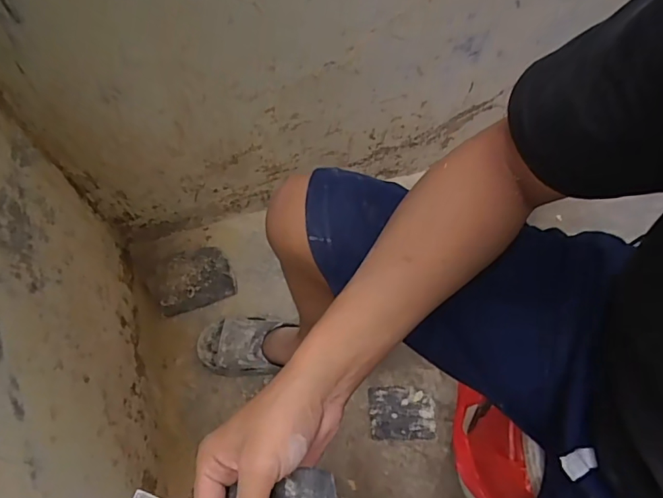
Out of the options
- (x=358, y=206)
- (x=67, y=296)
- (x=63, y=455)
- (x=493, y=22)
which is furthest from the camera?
(x=493, y=22)

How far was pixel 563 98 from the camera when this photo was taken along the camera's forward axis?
0.323 meters

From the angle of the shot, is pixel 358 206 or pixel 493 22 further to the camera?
pixel 493 22

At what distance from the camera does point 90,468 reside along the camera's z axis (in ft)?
1.830

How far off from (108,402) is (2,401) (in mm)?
256

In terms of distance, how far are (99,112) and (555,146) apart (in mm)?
570

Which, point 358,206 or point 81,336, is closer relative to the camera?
point 358,206

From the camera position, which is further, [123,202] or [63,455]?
[123,202]

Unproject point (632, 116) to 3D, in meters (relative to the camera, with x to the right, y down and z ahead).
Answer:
(0.169, -0.075, 0.281)

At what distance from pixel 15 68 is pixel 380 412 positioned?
76.7 cm

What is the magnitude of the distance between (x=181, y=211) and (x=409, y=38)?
1.687ft

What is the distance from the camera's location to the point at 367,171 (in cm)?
101.1

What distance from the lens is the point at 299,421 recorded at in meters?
0.318

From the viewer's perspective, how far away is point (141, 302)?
925 mm

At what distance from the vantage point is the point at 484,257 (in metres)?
0.403

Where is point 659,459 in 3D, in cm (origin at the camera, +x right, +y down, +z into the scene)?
(22.2, 14.3, 33.9)

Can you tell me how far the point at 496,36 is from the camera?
29.90 inches

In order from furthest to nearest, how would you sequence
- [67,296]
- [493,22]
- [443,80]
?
[443,80] > [493,22] > [67,296]

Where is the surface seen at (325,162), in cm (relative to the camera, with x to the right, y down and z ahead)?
(-1.3, -16.8, 94.1)

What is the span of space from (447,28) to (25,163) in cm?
61.7

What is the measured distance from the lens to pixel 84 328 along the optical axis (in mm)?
643

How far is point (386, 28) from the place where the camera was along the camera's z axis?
0.680 m

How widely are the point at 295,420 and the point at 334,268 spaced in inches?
6.29
